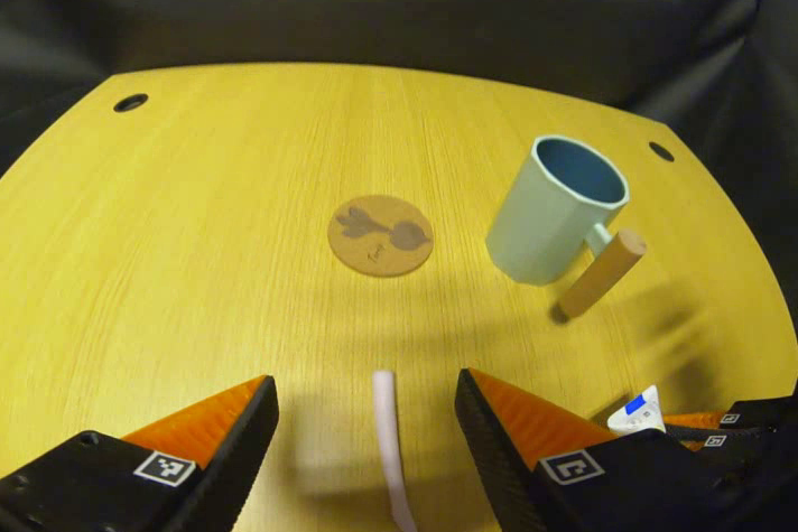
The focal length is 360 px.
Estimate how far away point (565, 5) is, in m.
0.361
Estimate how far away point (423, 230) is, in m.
0.280
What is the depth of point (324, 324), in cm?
22.1
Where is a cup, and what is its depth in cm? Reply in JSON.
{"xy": [556, 210], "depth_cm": 20.3}
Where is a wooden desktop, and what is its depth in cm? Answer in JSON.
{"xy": [155, 249], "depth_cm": 24.4}
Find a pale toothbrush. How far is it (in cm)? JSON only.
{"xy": [390, 462], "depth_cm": 15.9}
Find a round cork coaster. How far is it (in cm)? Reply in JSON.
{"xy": [380, 235], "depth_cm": 27.3}
